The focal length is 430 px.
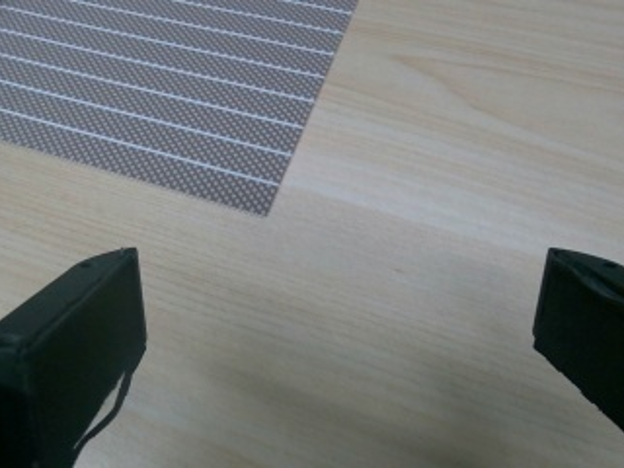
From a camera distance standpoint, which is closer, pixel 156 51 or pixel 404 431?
pixel 404 431

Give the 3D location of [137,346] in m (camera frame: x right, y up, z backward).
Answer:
(-0.035, -0.023, -0.085)

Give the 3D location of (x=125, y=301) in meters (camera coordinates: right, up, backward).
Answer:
(-0.035, -0.013, -0.079)

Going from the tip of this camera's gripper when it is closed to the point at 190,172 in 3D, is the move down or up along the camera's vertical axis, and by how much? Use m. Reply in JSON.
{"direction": "up", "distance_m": 0.028}

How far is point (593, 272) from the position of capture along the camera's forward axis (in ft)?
0.250

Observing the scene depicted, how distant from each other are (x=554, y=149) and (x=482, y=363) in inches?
3.20

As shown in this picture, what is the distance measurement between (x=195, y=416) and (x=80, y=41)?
159 mm

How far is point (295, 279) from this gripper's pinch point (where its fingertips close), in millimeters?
22

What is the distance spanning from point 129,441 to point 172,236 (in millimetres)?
60

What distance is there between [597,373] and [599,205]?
0.277 ft

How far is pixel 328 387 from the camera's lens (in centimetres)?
11.7

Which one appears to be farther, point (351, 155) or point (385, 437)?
point (351, 155)

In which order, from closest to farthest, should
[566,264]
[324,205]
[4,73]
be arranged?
[566,264] → [324,205] → [4,73]

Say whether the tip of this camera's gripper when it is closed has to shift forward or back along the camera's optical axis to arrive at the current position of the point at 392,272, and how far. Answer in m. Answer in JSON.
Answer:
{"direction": "forward", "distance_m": 0.018}

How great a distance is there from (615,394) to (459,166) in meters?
0.090

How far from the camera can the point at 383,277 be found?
5.13 inches

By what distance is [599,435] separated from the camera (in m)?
0.111

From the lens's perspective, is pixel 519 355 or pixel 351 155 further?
pixel 351 155

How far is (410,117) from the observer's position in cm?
15.6

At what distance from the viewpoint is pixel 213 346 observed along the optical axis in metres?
0.122

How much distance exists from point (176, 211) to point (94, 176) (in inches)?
1.36

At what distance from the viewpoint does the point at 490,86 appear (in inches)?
6.36

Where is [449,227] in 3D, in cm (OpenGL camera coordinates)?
(4.4, 0.2, -13.7)

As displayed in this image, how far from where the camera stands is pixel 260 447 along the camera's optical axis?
0.111m

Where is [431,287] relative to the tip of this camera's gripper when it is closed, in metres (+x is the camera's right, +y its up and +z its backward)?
(0.030, -0.010, -0.016)

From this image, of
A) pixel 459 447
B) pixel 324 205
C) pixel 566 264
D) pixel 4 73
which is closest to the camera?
pixel 566 264

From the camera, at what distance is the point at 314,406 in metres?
0.115
